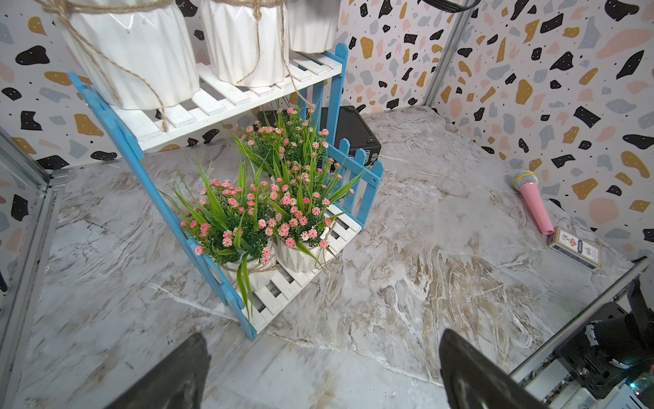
To aim at the neighbour pot at [312, 14], where should the TCP go, across and up or down, in inches? No need to be exact. Tell me briefly. Answer: Approximately 0 inches left and 6 inches up.
Find the offset of the rack at [135, 132] from the fingertip point, expressed in the gripper frame. (Unit: inches) No need to be exact. Answer in a sentence. Answer: You'd move 6 inches left, 2 inches up and 5 inches forward.
The neighbour pot at [312, 14]: still ahead of the fingertips after they advance 20 inches in the direction they face? Answer: no
